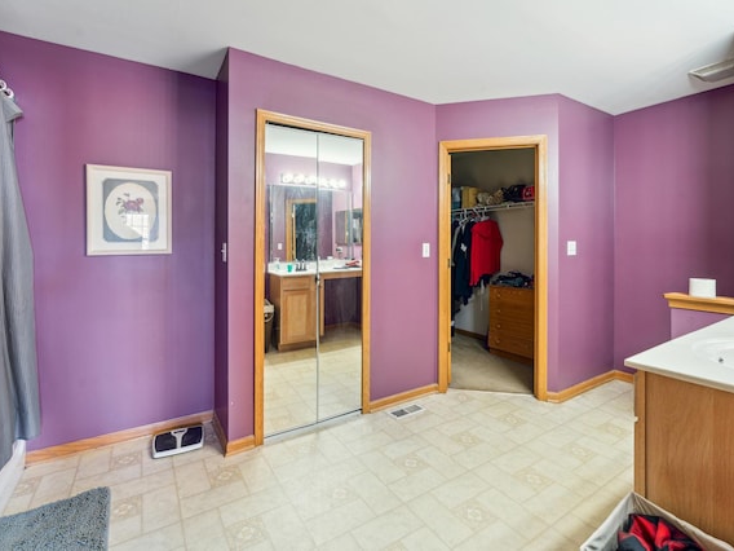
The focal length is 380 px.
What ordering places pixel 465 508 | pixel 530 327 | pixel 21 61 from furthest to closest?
pixel 530 327 > pixel 21 61 > pixel 465 508

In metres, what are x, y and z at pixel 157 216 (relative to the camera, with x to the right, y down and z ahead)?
(-1.35, -0.38, 2.42)

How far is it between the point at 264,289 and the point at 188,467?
1.06m

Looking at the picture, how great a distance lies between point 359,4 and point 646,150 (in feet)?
9.03

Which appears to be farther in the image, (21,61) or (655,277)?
(655,277)

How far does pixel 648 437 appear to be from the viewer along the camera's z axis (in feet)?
3.48

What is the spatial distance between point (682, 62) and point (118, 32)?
11.1 ft

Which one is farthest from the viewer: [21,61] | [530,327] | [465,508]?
[530,327]

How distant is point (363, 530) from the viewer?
62.7 inches

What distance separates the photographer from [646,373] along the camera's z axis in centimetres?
106

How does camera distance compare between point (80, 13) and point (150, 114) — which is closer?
point (80, 13)

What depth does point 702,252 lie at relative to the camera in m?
2.92

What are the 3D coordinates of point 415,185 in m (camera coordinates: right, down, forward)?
(0.38, -0.70, 2.95)

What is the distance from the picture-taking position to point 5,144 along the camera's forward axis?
70.6 inches

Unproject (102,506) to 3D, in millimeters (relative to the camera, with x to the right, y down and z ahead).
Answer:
(-1230, 1073, 1747)

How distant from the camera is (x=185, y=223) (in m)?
2.52

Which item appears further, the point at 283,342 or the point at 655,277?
the point at 655,277

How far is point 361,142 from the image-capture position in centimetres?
267

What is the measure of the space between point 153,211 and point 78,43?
986 mm

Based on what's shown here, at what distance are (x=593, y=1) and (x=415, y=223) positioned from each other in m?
1.63

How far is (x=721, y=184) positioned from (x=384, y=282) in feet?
8.54

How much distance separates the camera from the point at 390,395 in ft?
9.43

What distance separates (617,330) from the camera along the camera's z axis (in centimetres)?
341
